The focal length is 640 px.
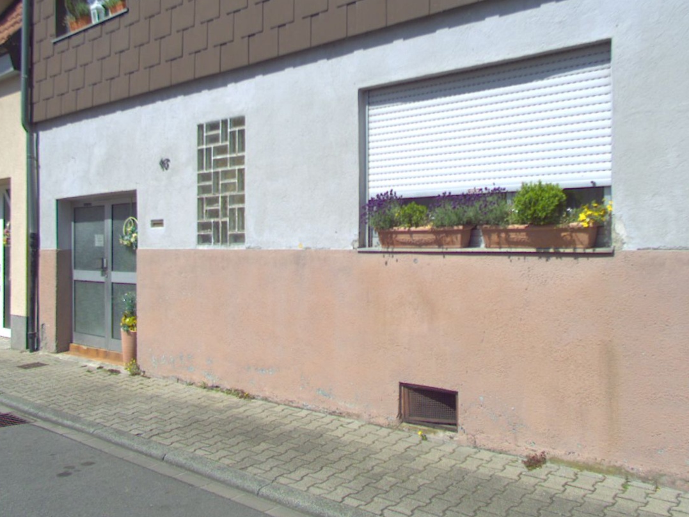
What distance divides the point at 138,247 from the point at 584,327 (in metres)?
4.97

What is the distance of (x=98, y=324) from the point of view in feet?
29.4

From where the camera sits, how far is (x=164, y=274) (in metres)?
6.93

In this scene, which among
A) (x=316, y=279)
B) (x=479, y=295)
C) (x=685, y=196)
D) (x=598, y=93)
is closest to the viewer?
(x=685, y=196)

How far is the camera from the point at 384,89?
528cm

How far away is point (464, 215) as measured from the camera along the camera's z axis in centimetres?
468

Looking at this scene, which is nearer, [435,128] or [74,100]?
[435,128]

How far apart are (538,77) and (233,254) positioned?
322 centimetres

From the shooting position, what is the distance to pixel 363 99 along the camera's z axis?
5325mm

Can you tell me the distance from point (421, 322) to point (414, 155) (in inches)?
50.5

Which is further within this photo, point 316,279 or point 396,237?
point 316,279

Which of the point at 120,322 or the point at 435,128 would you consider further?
the point at 120,322

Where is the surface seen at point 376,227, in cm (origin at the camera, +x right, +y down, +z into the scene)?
(25, -24, 511)

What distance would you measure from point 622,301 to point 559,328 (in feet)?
1.44

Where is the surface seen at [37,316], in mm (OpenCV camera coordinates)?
(-4304, 790, 8756)

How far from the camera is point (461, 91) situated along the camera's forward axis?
4.83 m

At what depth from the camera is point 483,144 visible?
4.71 meters

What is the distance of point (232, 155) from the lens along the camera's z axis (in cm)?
661

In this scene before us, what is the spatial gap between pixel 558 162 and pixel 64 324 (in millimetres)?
6920

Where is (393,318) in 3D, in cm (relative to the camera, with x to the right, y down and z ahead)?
(38, 46, 506)

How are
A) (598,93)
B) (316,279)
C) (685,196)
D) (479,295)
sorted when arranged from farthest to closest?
(316,279), (479,295), (598,93), (685,196)

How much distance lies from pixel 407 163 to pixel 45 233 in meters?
5.84

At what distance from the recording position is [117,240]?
7953 millimetres
